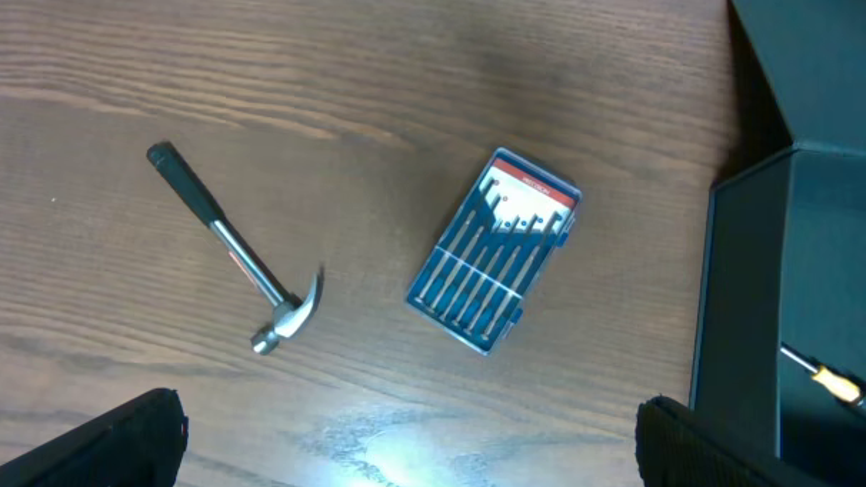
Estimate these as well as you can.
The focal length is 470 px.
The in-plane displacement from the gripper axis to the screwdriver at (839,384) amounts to 27.0 cm right and 12.9 cm down.
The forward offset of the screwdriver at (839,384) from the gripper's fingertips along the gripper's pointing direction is 15.4 cm.
